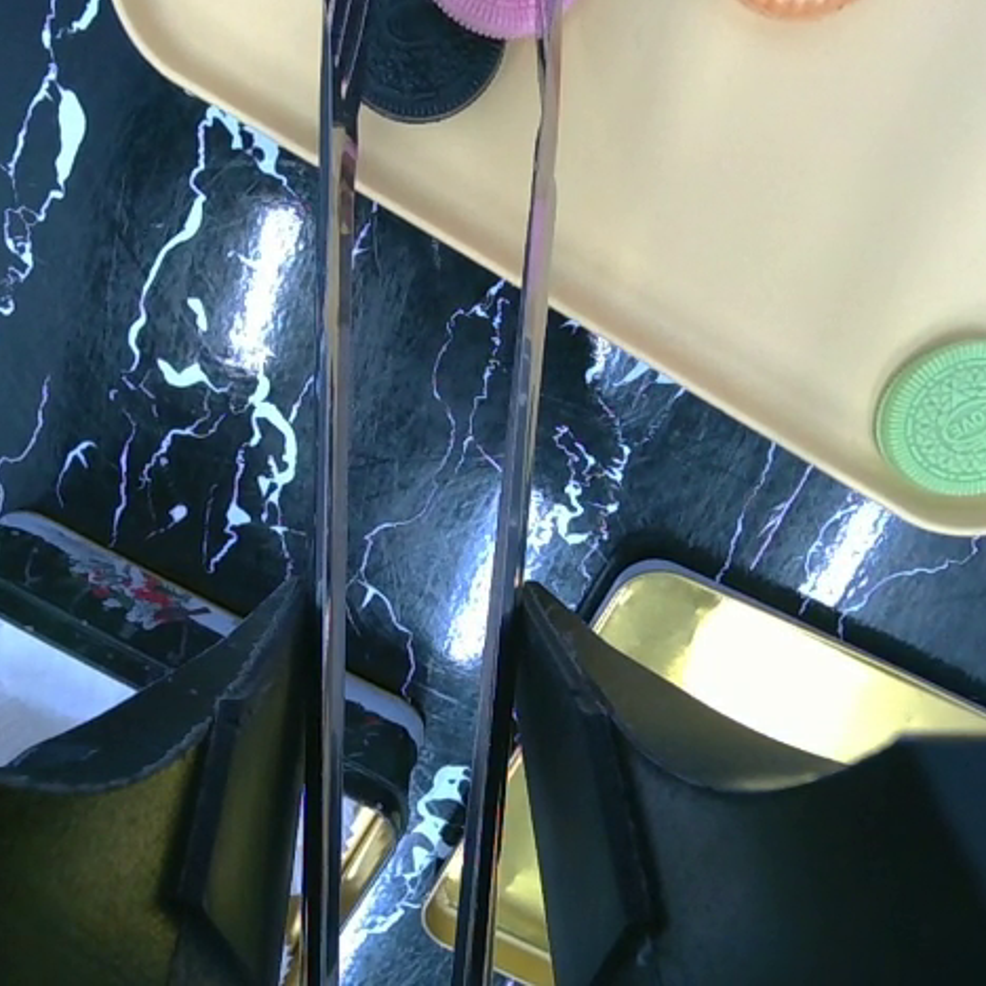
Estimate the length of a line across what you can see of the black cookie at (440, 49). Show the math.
Physical span: about 3.6 cm
Endpoints: (364, 46), (501, 52)
Span in pixels = sqrt((501 - 364)^2 + (52 - 46)^2) = 137 px
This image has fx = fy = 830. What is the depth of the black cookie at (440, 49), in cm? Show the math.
Distance from the camera = focal length * physical span / span in pixels = 830 * 3.6 / 137 = 21.8 cm
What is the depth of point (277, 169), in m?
0.240
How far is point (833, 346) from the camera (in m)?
0.233
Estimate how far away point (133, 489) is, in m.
0.280
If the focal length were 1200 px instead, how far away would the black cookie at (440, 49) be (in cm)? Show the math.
Distance from the camera = focal length * physical span / span in pixels = 1200 * 3.6 / 137 = 31.5 cm
